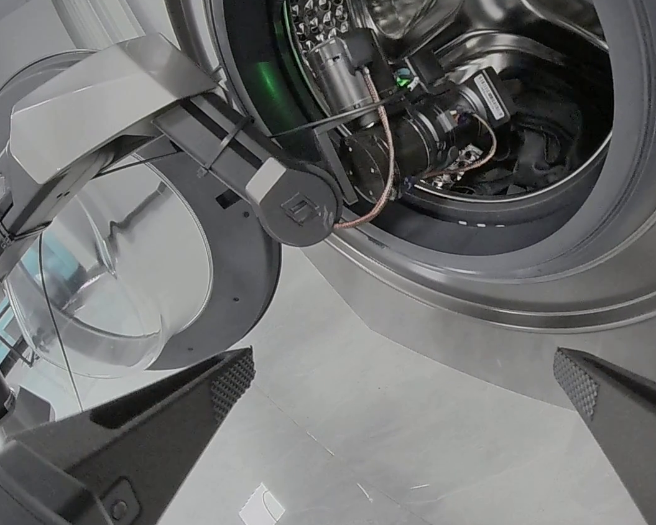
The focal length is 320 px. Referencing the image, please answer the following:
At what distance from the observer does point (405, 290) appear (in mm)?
359

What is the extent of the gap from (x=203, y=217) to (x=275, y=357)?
0.51m

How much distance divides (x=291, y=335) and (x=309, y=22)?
68.4cm

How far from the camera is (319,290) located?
0.87m

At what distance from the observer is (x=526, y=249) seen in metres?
0.19

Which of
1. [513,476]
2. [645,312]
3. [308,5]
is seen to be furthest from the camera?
[513,476]

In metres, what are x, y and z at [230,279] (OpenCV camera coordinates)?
(-0.122, 0.023, 0.412)

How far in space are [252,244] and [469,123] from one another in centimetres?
27.1

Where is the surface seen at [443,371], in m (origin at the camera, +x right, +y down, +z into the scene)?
(0.188, 0.192, 0.526)

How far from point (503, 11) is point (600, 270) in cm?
33.3

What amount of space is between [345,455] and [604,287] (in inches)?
19.79

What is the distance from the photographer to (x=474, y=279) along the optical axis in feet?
0.85

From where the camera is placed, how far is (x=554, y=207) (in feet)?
0.66

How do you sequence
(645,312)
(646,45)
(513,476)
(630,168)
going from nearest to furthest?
(646,45), (630,168), (645,312), (513,476)

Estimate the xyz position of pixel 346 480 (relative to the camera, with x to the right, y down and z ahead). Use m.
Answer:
(0.016, 0.360, 0.499)

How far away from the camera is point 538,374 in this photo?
0.32m

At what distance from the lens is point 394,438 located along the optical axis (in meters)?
0.50

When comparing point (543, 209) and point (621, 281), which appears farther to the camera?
point (543, 209)

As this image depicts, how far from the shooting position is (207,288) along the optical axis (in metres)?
0.42

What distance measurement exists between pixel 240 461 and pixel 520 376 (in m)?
0.57

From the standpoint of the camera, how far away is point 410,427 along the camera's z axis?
1.642 ft

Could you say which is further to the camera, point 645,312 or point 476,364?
point 476,364

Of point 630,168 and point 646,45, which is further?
point 630,168
